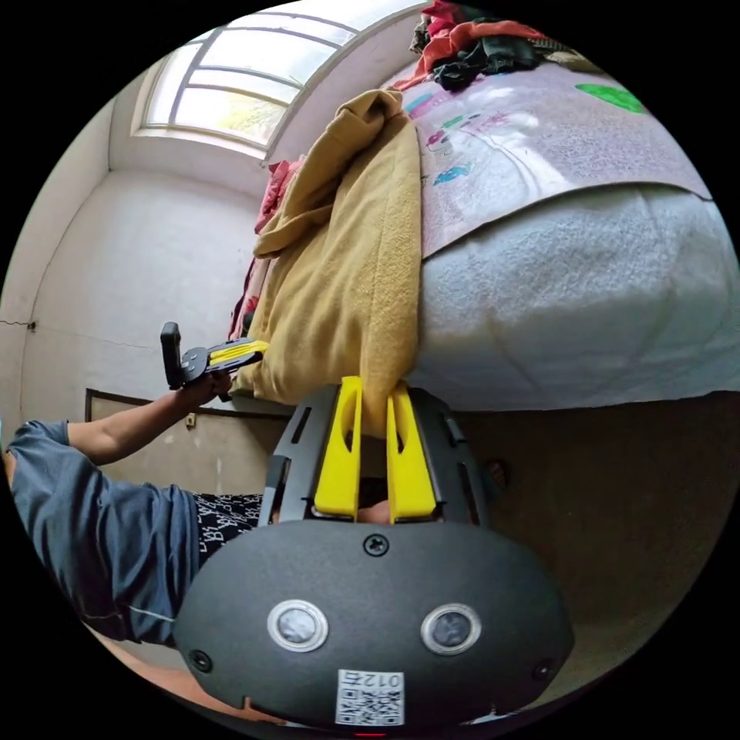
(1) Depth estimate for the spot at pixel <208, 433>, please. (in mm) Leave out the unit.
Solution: 2002
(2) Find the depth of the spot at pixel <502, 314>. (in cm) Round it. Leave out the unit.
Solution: 11
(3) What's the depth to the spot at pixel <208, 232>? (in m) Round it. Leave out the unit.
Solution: 1.95
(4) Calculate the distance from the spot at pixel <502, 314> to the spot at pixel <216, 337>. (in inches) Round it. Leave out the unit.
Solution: 108
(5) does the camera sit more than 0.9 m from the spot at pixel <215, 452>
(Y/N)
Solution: Y
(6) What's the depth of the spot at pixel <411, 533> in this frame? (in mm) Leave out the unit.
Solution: 47
